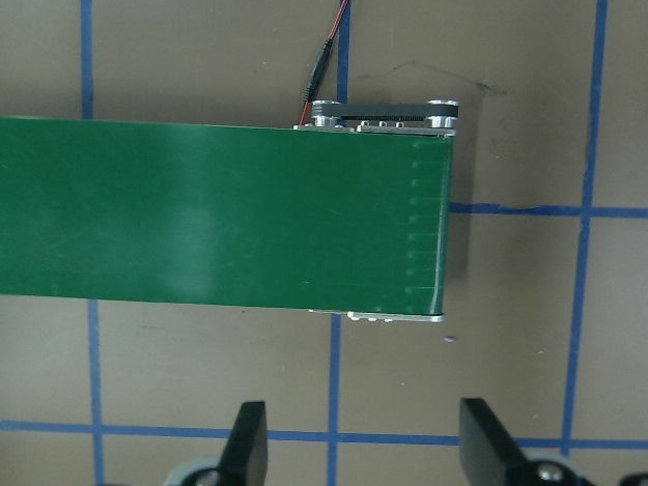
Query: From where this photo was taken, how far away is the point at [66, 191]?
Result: 0.400 m from the camera.
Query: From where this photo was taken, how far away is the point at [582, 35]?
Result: 0.442 m from the camera.
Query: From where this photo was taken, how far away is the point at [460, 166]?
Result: 0.460 m from the camera.
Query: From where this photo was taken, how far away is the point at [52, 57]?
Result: 0.454 m from the camera.
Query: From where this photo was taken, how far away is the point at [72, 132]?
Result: 0.394 m from the camera.
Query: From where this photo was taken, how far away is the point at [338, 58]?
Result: 0.449 m from the camera.
